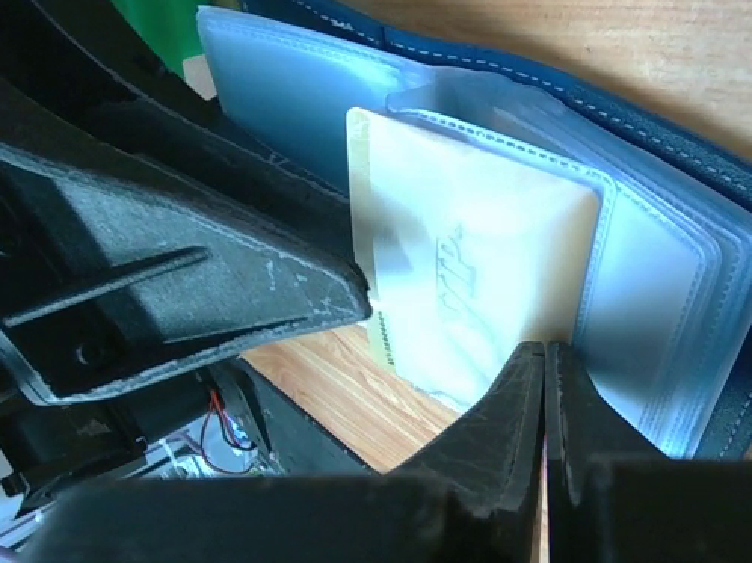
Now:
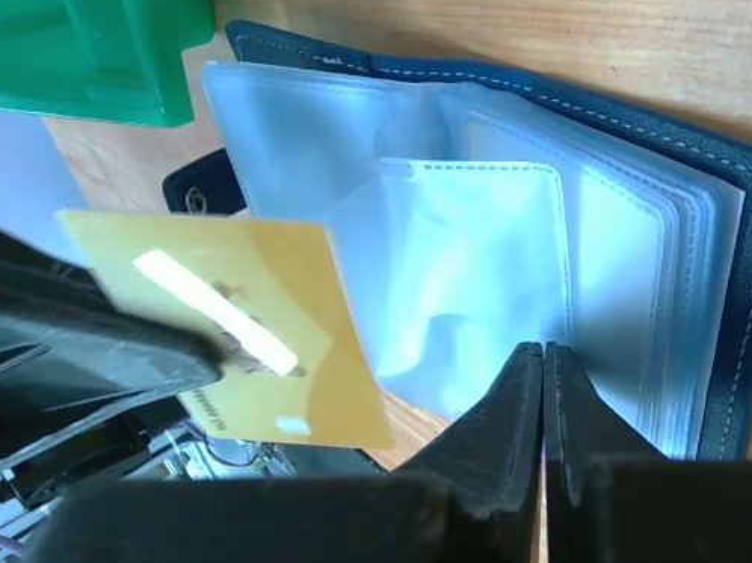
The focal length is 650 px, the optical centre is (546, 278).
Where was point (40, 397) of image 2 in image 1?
moved
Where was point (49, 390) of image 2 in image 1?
moved
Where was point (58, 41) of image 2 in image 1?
hidden
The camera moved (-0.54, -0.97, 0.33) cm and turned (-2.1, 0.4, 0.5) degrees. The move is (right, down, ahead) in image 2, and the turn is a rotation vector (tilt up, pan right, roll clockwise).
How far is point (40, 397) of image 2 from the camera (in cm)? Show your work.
In image 1: it moved, so can't triangulate
Estimated depth ≈ 15.8 cm
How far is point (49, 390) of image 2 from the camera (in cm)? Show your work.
In image 1: it moved, so can't triangulate
Estimated depth ≈ 15.6 cm
